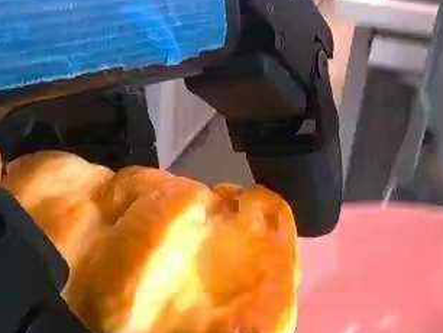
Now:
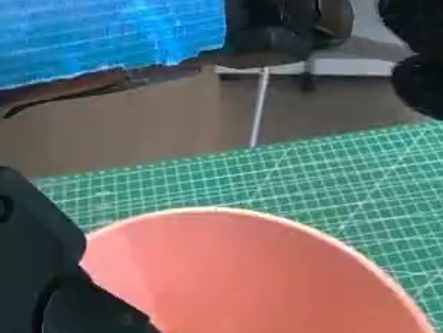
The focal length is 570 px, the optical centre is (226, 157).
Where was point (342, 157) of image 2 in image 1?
out of view
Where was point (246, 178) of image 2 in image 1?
hidden
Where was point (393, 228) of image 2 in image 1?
out of view
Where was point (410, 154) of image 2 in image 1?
out of view
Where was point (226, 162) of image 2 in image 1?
hidden
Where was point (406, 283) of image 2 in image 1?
out of view
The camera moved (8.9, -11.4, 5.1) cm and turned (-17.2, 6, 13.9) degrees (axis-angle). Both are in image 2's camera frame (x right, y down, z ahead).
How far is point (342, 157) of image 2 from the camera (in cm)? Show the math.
In image 1: out of view, so can't triangulate
Depth by eye ≈ 46.1 cm
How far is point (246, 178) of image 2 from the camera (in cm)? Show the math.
In image 1: hidden, so can't triangulate
Depth by eye ≈ 44.6 cm
